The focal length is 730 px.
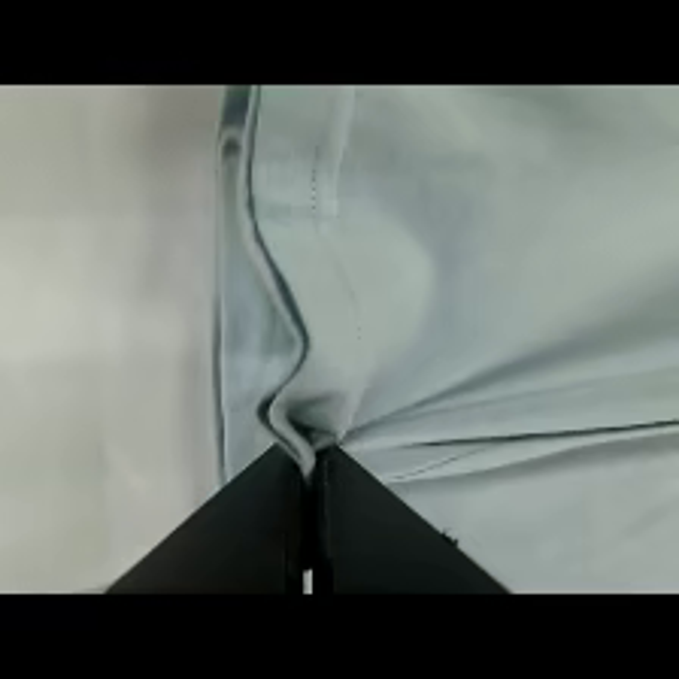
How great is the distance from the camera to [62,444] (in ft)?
0.675

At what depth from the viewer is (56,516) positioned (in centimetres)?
21.4

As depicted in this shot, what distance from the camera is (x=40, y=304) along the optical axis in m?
0.190

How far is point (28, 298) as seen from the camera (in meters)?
0.189

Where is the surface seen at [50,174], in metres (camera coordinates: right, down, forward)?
(-0.066, -0.044, 0.179)

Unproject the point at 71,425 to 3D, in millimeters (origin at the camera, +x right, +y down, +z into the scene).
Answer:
(-69, 21, 204)

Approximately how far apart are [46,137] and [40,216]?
19mm

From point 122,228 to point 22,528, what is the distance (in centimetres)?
9.5

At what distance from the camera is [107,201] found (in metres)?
0.184

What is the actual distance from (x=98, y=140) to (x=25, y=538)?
117mm

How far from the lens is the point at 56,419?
202 millimetres

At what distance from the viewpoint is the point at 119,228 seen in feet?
0.614

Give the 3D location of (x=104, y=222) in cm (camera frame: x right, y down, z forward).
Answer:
(-5.4, -3.3, 18.6)

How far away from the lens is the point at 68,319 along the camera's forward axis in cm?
19.3

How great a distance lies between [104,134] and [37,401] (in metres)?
0.074

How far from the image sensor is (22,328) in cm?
19.2
